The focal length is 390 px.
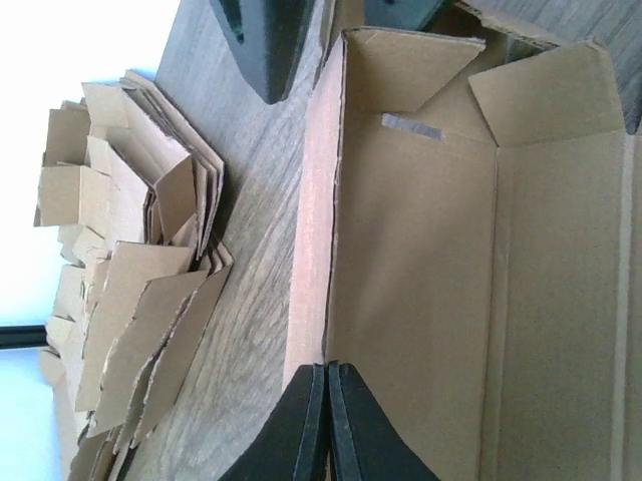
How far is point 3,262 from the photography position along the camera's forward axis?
1.970ft

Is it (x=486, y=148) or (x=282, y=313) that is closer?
(x=486, y=148)

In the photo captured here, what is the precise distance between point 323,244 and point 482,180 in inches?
3.72

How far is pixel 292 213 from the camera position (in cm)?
28.0

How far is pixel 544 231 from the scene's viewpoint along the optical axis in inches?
6.10

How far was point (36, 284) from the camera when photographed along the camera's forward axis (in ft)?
2.135

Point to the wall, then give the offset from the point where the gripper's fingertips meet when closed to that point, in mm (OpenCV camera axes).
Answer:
(60,41), offset (-324, -282, 380)

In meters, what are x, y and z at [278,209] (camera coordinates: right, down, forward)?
(-0.035, -0.025, 0.293)

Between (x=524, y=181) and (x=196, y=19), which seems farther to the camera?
(x=196, y=19)

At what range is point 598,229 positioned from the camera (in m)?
0.142

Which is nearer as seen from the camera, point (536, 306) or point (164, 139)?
point (536, 306)

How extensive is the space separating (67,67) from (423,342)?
0.566 metres

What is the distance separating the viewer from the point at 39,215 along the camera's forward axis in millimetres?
540

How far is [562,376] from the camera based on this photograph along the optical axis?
14.4cm

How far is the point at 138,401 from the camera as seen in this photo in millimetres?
311

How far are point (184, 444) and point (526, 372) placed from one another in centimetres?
33.5

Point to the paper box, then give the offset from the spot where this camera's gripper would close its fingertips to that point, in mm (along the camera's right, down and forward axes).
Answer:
(421, 282), offset (37, -20, 58)

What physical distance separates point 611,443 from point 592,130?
110 mm

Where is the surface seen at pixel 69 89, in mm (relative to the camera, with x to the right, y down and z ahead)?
(-335, -203, 510)
